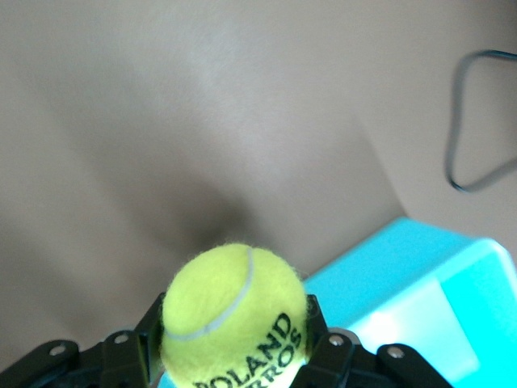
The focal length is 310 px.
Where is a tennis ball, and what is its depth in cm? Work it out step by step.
Position in the image: (234, 306)
Edges: (162, 315), (305, 315)
Apparent size = 305 - 162 = 143 px
Real size ≈ 5.7 cm
Distance = focal length · real size / apparent size = 310 · 5.7 / 143 = 12.4 cm
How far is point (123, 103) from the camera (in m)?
0.25
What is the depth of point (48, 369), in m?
0.10
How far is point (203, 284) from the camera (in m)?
0.12
